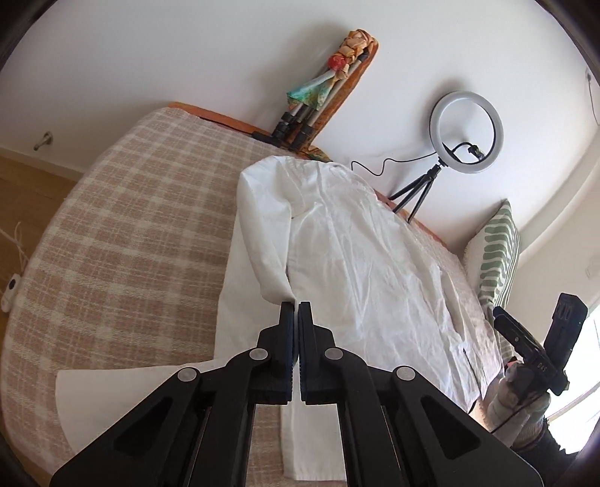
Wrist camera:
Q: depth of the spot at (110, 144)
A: Close to 46.8 cm.
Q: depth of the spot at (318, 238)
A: Close to 29.7 cm.
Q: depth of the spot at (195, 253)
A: Close to 22.8 cm.
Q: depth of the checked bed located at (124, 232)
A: Close to 19.4 cm.
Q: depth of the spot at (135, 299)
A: Close to 16.5 cm.
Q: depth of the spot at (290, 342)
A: Close to 8.9 cm.
